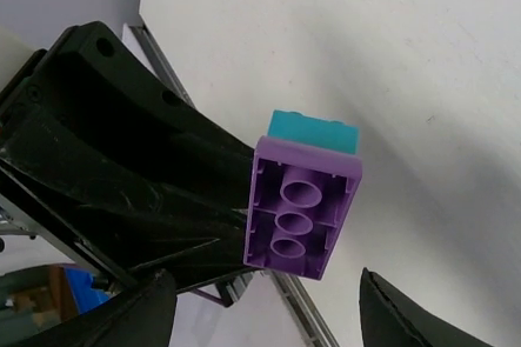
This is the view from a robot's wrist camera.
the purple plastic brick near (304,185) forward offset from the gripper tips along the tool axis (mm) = 22
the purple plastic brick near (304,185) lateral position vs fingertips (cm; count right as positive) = 1
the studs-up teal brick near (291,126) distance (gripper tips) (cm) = 5
